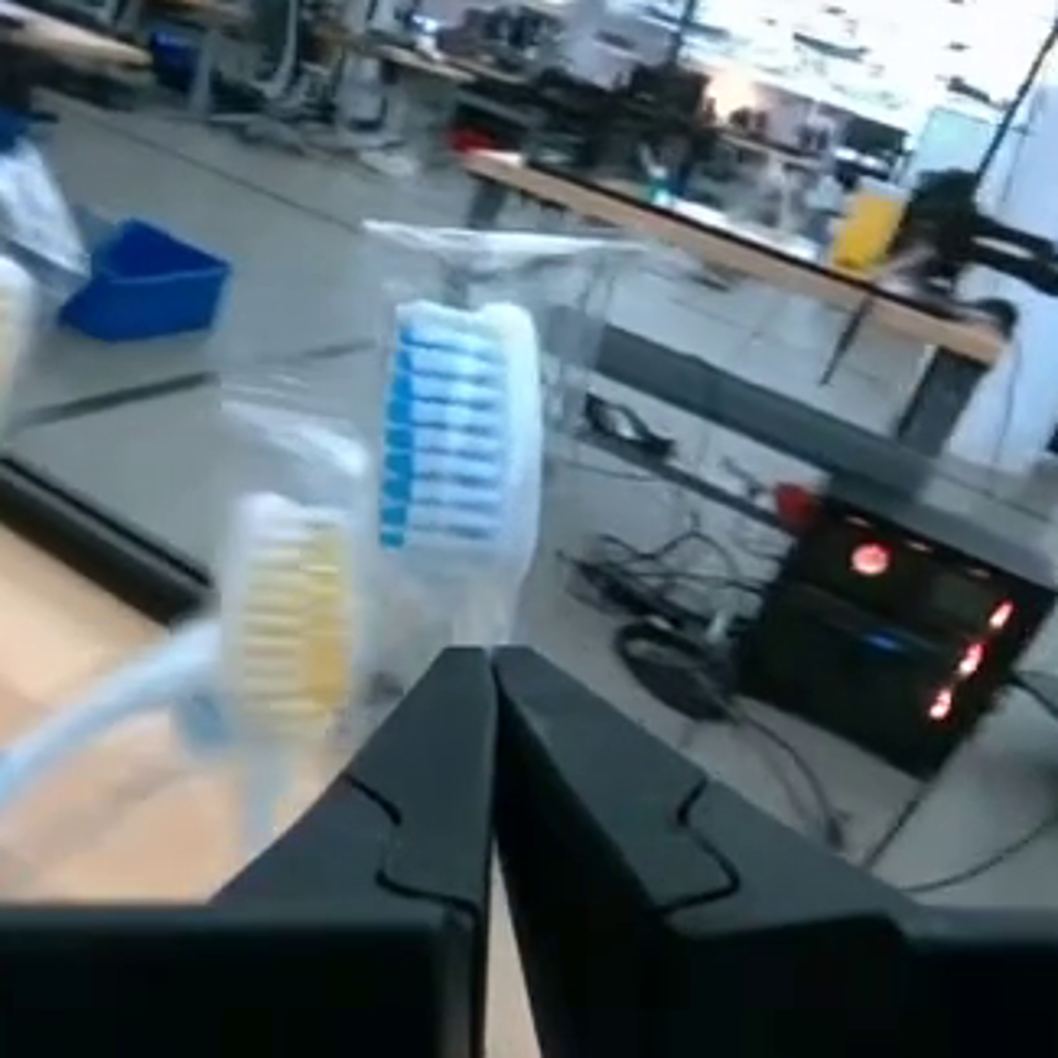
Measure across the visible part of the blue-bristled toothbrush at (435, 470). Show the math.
Actual size ≈ 1.8 cm
Edges: (381, 468), (537, 475)
Size in the image = √((537 − 381)² + (475 − 468)²) = 156 px
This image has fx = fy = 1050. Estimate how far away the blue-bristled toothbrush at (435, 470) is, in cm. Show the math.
Distance from the camera = focal length × actual size ÷ size in the image = 1050 × 1.8 ÷ 156 = 12.1 cm
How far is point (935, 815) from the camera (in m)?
2.049
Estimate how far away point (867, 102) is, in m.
4.347
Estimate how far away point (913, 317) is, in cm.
214.3
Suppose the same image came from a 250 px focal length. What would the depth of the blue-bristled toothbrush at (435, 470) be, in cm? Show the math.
Distance from the camera = focal length × actual size ÷ size in the image = 250 × 1.8 ÷ 156 = 2.9 cm
